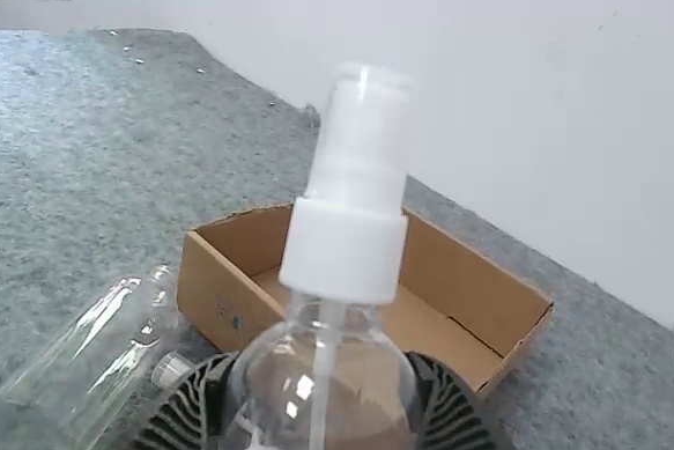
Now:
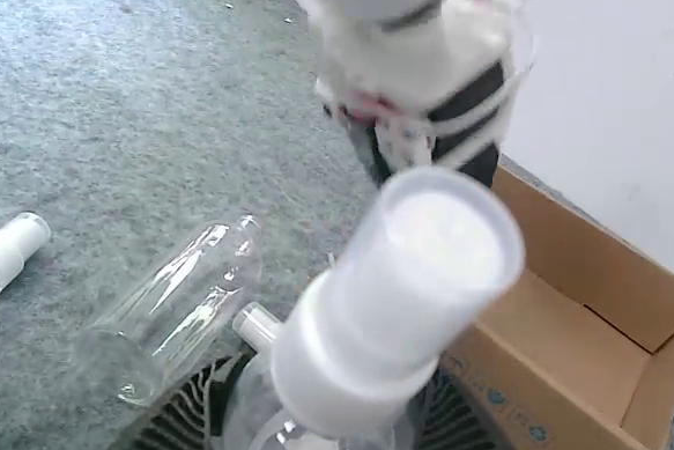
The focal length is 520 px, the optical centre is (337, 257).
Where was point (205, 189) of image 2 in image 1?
[120, 243]
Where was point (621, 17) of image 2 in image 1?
[504, 48]
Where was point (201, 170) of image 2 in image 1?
[115, 225]
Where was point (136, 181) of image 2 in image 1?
[46, 242]
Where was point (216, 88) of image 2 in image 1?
[129, 142]
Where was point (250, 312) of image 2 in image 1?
[169, 363]
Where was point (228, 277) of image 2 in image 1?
[145, 330]
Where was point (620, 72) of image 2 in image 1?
[510, 97]
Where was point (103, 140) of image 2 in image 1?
[9, 204]
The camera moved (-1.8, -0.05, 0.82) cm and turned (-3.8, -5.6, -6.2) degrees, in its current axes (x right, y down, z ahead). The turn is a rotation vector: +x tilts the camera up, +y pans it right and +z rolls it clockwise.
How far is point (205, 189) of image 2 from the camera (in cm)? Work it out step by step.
Match in image 1: (120, 243)
Lens distortion: small
Without the rotation = (120, 243) rotated by (3.8, 5.6, 6.2) degrees = (181, 189)
Disparity in x = 181 - 205 = -24 px
Pixels from centre = 181 - 337 = -156 px
Depth = (focal length * move right - pixels from centre * move ahead) / disparity = (520 * (-1.8) - (-156) * 0.82) / (-24) = (-936 - (-127.92)) / (-24) = -808.08 / (-24) = 33.7 cm
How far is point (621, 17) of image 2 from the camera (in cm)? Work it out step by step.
Match in image 1: (504, 48)
Lens distortion: small
Without the rotation = (504, 48) rotated by (3.8, 5.6, 6.2) degrees = (593, 21)
Disparity in x = 593 - 621 = -28 px
Pixels from centre = 593 - 337 = 256 px
Depth = (focal length * move right - pixels from centre * move ahead) / disparity = (520 * (-1.8) - 256 * 0.82) / (-28) = (-936 - 209.92) / (-28) = -1145.92 / (-28) = 40.9 cm
